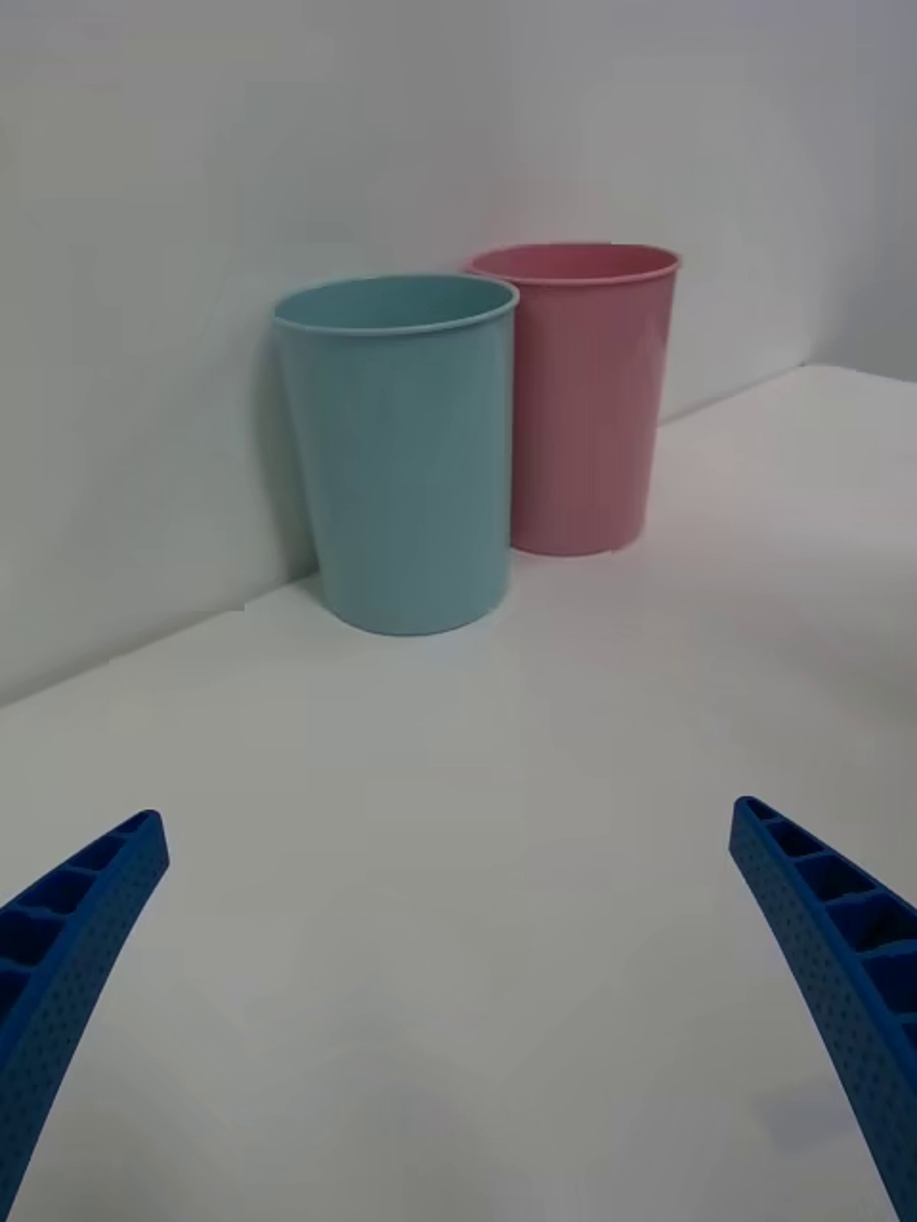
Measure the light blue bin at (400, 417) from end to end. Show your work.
True span ≈ 26.3 cm
Endpoints: (396, 277), (396, 632)
Apparent span = 632 − 277 = 355 px
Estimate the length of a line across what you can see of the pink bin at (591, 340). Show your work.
True span ≈ 26.2 cm
Endpoints: (574, 245), (584, 553)
Apparent span = √((584 − 574)² + (553 − 245)²) = 308 px
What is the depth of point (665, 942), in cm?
35.0
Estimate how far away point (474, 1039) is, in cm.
31.9
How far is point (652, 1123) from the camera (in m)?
0.288
